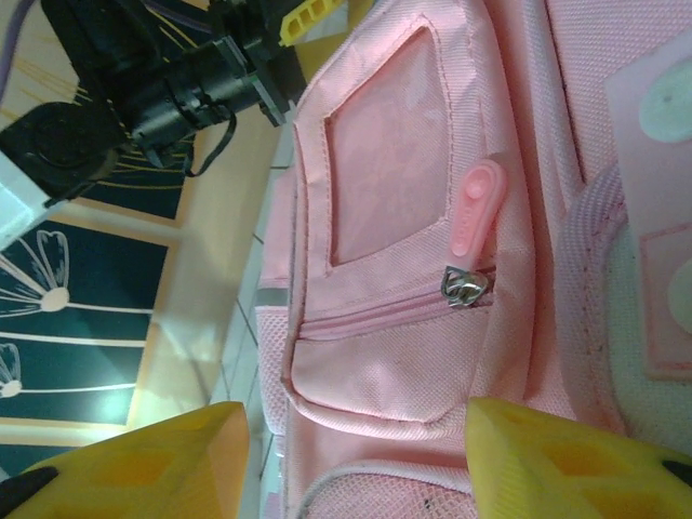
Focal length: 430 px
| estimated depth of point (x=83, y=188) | 32.2 cm. |
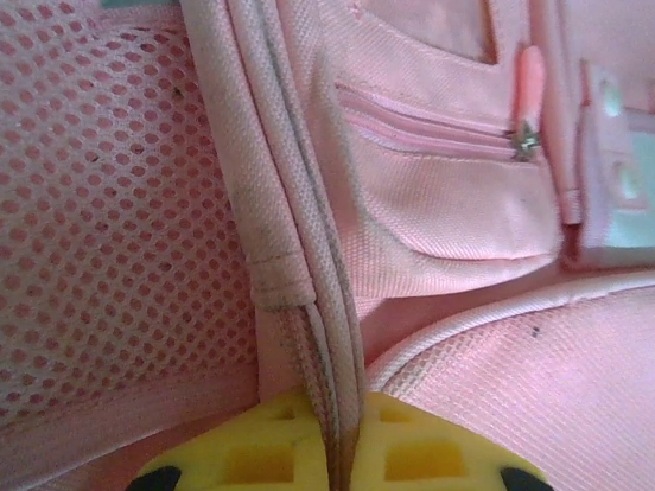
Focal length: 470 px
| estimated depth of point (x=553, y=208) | 16.3 cm. |
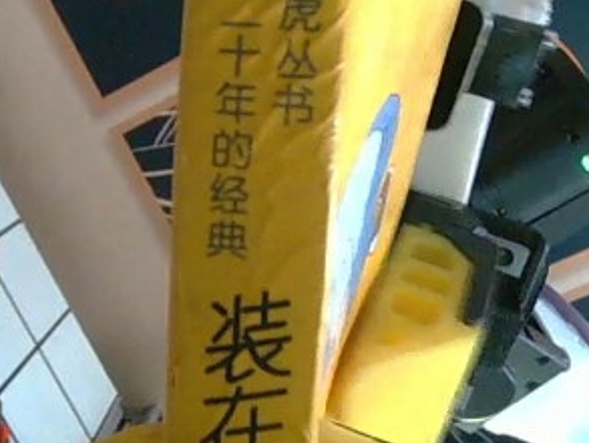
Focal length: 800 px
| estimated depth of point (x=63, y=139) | 79.9 cm. |
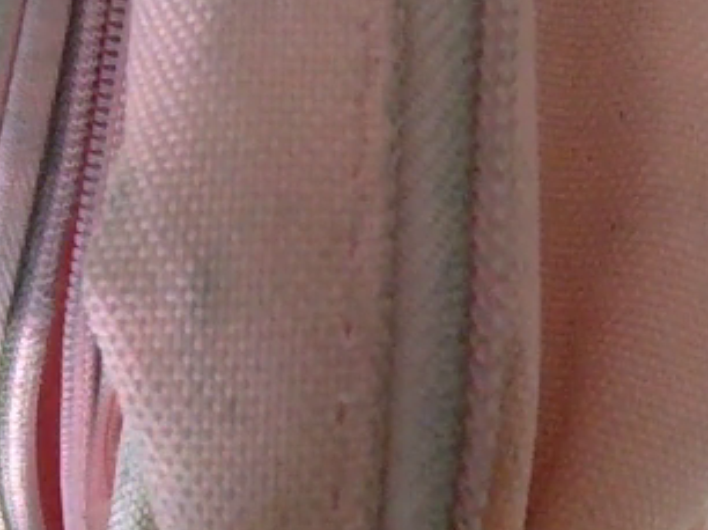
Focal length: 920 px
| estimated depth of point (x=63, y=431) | 8.5 cm. |
